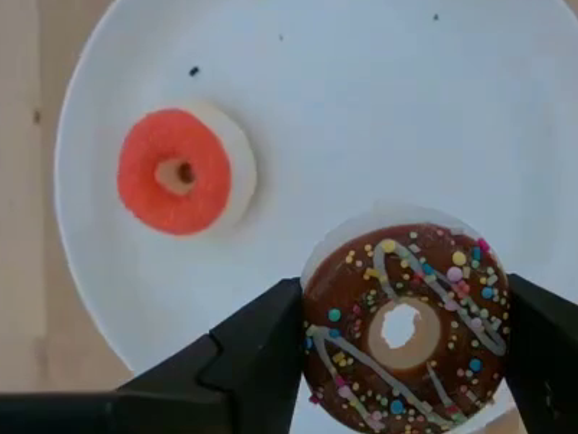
How wide must the gripper open to fit around the tiny red donut @ column 169, row 137? No need to be exact. 4 cm
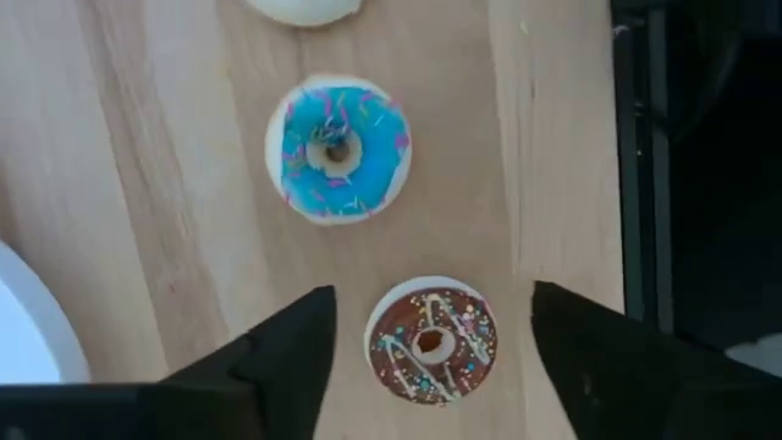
How wide must the gripper open to fit around the blue tiny donut @ column 337, row 132? No need to be exact. 5 cm
